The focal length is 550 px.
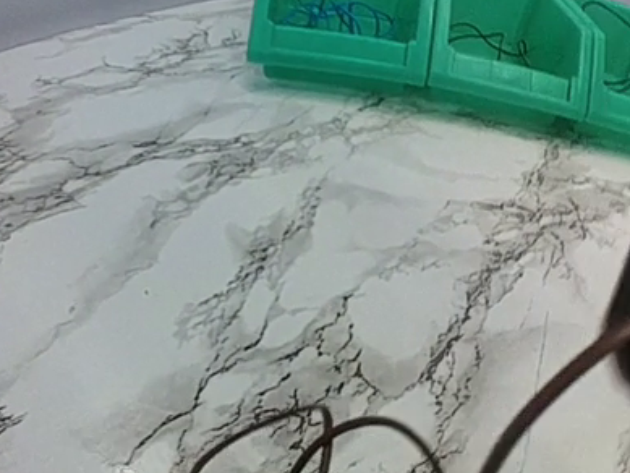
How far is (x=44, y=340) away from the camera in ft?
0.676

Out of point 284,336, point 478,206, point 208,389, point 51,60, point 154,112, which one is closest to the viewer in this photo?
point 208,389

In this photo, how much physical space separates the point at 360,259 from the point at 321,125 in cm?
11.6

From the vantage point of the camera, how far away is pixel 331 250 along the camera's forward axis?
0.266 meters

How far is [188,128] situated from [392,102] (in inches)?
5.75

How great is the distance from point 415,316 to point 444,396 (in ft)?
0.137

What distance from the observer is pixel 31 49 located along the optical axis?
15.06 inches

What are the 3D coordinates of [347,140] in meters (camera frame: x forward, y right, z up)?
(0.337, 0.020, 0.060)

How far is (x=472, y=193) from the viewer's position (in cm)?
31.5

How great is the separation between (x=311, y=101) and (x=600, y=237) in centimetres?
20.8

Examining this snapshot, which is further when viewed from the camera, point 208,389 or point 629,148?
point 629,148

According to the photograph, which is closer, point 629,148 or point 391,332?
point 391,332

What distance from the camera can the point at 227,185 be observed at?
291 mm

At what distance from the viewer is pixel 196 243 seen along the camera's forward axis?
0.845 ft

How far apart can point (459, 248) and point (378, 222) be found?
0.045 meters

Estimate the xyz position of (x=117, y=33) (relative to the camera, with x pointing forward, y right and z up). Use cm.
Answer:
(41.5, -16.4, 16.9)

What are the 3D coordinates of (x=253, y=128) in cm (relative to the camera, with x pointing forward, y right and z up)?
(33.2, -3.8, 6.7)

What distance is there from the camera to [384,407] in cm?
20.8

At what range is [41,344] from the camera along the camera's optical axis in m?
0.204

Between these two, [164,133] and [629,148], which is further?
[629,148]

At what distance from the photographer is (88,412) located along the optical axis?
187 mm

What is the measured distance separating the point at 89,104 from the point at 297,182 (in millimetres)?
153

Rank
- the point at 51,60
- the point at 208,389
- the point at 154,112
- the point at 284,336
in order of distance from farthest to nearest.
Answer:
the point at 51,60 > the point at 154,112 > the point at 284,336 > the point at 208,389
